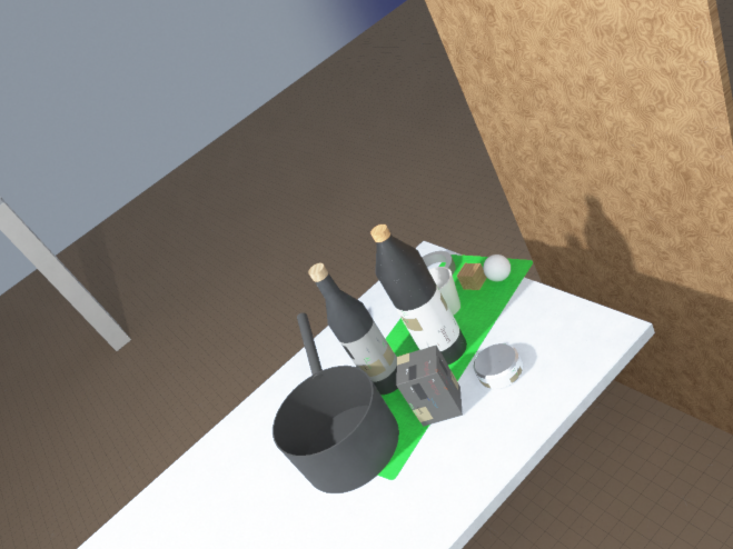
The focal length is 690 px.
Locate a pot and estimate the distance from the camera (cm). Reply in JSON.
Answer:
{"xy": [330, 420], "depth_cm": 134.1}

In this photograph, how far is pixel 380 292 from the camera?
1.603 meters

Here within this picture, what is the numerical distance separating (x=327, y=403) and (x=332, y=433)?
5.7 cm

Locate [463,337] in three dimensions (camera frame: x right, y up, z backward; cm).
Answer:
(18.8, -12.2, -132.3)

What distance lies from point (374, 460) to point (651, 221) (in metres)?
0.778

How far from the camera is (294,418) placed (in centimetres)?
128.8

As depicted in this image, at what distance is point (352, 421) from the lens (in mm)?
1312

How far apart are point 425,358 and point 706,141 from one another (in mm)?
624

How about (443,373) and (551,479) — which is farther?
(551,479)

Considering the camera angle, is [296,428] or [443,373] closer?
[443,373]

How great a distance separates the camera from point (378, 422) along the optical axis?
117.3 cm

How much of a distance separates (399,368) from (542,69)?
2.236ft

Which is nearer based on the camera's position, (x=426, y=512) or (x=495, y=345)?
(x=426, y=512)

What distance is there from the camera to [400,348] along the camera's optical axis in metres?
1.415

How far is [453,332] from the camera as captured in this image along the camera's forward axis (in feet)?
4.226

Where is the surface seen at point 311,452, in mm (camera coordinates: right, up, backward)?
(-102, -337, -1298)

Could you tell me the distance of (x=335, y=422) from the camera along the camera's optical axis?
1.331m

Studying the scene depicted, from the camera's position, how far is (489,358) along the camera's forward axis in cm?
122.8

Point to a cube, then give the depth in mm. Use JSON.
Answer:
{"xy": [472, 276], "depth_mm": 1422}

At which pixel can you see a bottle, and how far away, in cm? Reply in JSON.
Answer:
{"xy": [357, 332], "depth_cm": 124.1}
